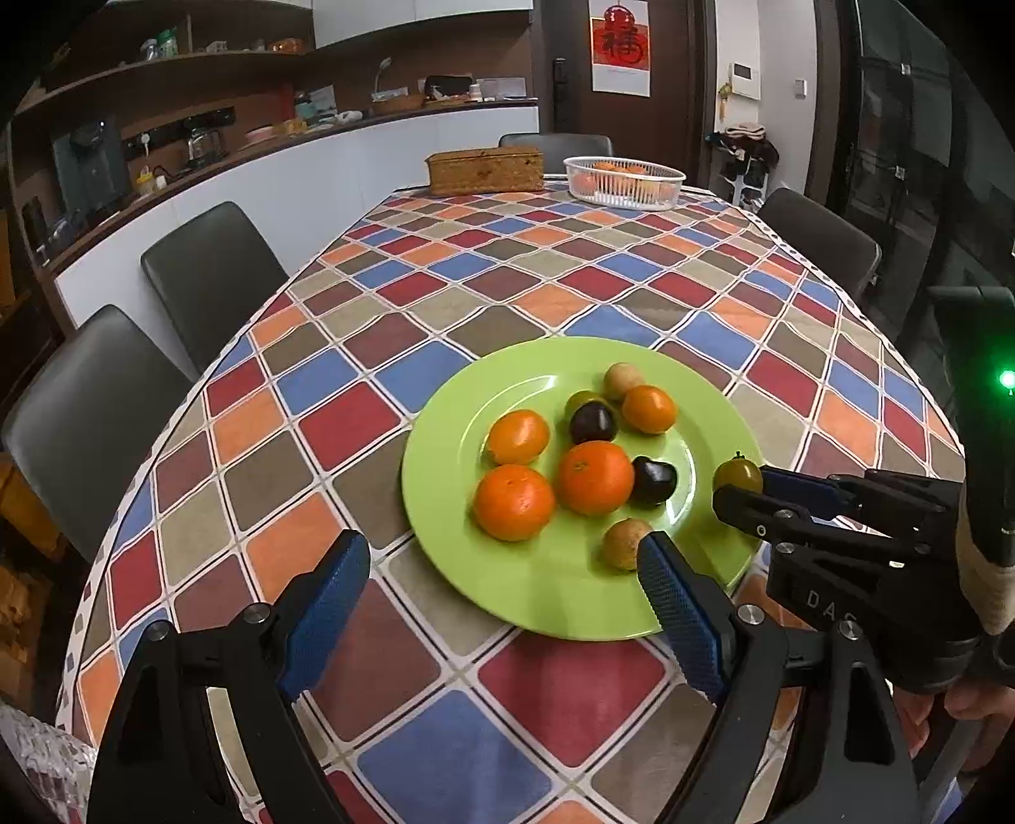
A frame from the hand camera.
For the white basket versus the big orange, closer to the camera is the big orange.
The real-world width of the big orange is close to 1.6 inches.
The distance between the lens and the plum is 7.8 inches.
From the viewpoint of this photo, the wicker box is 27.9 inches away.
